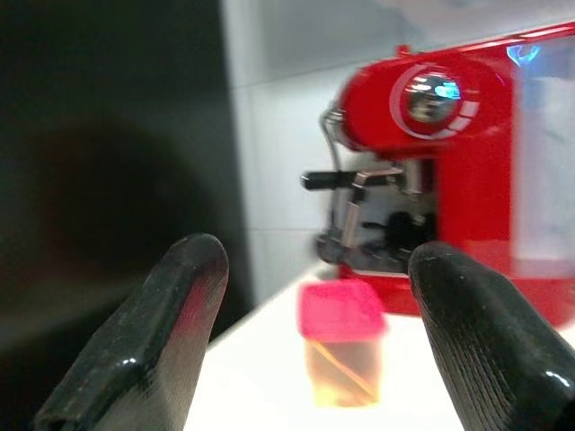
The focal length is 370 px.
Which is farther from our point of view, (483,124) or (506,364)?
(483,124)

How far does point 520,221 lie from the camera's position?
35.0cm

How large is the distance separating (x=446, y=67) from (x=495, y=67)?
0.139ft

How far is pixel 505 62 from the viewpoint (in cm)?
33.2

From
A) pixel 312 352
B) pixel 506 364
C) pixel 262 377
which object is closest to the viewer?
pixel 506 364

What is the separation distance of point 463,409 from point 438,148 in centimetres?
34.1

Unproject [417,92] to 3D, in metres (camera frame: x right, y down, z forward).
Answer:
(0.129, -0.123, 0.359)

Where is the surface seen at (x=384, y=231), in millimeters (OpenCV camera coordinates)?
(160, 27, 606)

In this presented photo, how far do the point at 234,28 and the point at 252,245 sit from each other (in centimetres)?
44.5

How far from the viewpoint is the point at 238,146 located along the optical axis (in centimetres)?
71.6

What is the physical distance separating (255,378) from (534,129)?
343mm

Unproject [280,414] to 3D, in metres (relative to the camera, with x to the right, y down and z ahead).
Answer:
(-0.006, 0.150, 0.269)

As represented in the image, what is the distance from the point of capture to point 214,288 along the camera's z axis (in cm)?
9.2

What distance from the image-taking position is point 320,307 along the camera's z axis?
11.48 inches

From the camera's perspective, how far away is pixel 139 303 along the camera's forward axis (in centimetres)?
6.6

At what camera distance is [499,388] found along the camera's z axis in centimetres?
5.9

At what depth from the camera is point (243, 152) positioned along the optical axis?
0.749m

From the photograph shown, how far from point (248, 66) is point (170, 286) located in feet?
2.369

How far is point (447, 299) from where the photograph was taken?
0.079 meters

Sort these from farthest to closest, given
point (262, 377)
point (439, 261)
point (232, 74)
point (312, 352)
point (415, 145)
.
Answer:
1. point (232, 74)
2. point (415, 145)
3. point (262, 377)
4. point (312, 352)
5. point (439, 261)

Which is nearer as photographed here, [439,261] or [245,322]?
[439,261]

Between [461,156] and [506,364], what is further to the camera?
[461,156]

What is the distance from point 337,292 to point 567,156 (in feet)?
0.817
